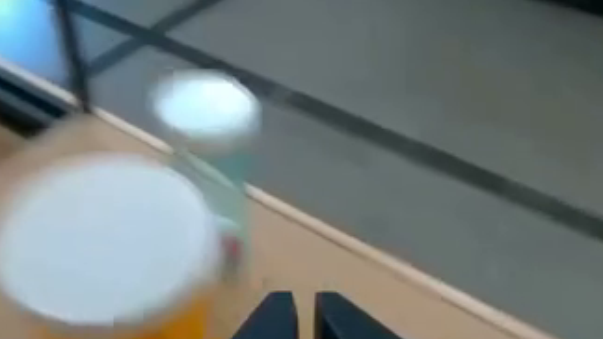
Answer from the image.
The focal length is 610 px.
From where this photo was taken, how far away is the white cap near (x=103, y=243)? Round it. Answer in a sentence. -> It's about 12 centimeters away.
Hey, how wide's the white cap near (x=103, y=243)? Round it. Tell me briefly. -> Maybe 4 centimeters.
